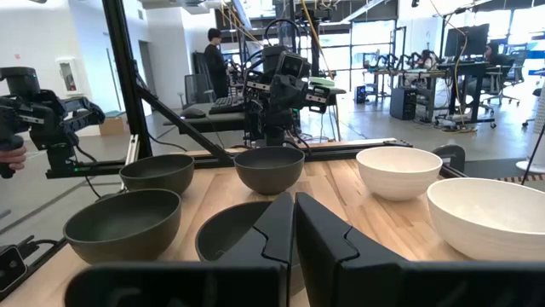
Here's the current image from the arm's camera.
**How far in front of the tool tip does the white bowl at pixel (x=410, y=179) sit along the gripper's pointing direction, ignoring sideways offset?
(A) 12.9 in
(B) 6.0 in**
A

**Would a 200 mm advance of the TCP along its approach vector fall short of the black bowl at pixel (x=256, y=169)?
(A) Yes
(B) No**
A

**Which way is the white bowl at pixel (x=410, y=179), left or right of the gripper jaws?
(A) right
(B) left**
A

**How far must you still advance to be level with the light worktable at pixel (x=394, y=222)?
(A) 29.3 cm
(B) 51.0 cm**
A

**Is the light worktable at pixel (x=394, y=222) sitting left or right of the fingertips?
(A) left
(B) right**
B

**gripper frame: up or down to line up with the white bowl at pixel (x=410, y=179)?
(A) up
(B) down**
B

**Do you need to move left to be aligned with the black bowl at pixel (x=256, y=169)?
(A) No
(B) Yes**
B

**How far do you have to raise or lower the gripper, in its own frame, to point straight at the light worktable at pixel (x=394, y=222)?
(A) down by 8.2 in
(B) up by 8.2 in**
A

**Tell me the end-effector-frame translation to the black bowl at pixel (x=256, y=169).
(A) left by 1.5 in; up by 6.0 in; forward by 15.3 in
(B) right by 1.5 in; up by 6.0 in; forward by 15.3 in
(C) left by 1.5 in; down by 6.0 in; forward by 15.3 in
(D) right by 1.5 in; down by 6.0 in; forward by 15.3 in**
C

